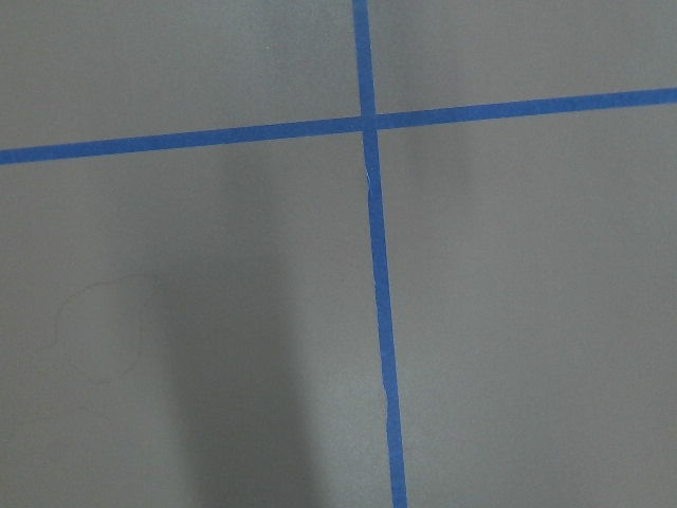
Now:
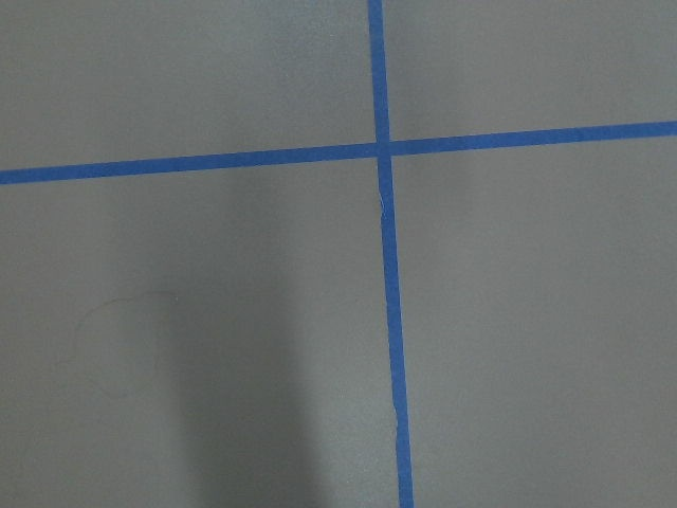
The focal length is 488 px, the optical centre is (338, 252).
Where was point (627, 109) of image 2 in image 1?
[621, 77]
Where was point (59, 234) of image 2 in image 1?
[37, 217]
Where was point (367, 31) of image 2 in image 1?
[350, 0]
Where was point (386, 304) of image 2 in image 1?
[374, 283]
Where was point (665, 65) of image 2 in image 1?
[660, 29]
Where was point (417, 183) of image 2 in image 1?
[404, 158]
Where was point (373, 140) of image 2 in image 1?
[358, 113]
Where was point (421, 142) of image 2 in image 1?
[408, 115]
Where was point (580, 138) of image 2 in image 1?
[572, 107]
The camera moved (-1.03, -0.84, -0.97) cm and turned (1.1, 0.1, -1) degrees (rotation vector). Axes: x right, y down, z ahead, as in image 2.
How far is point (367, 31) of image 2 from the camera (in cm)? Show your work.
In image 1: (350, 0)
Lens distortion: small
Without the rotation = (350, 0) rotated by (-1.1, -0.1, 1) degrees = (353, 12)
Shift in y = 12 − 31 = -19 px
Pixels from centre = 12 − 252 = -240 px
Depth = (focal length × move down − pixels from centre × move ahead) ÷ shift = (488 × (-0.84) − (-240) × (-0.97)) ÷ (-19) = (-409.92 − 232.8) ÷ (-19) = -642.72 ÷ (-19) = 33.8 cm
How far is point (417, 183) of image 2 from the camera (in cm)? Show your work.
In image 1: (404, 158)
Lens distortion: small
Without the rotation = (404, 158) rotated by (-1.1, -0.1, 1) degrees = (404, 169)
Shift in y = 169 − 183 = -14 px
Pixels from centre = 169 − 252 = -83 px
Depth = (focal length × move down − pixels from centre × move ahead) ÷ shift = (488 × (-0.84) − (-83) × (-0.97)) ÷ (-14) = (-409.92 − 80.51) ÷ (-14) = -490.43 ÷ (-14) = 35.0 cm
